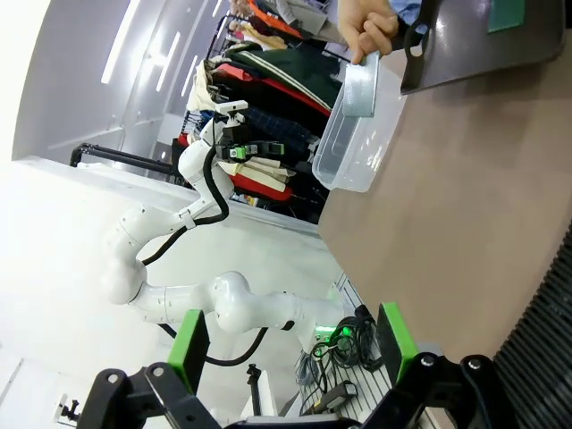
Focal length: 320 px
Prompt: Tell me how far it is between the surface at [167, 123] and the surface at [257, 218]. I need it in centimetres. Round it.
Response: 516 centimetres

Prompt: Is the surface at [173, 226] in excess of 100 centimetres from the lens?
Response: no

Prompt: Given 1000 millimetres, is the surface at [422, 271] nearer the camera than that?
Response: yes

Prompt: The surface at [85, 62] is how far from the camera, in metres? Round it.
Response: 2.14 metres

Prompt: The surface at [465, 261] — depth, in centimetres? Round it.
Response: 43 centimetres

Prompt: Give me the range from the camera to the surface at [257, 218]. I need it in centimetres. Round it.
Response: 216 centimetres

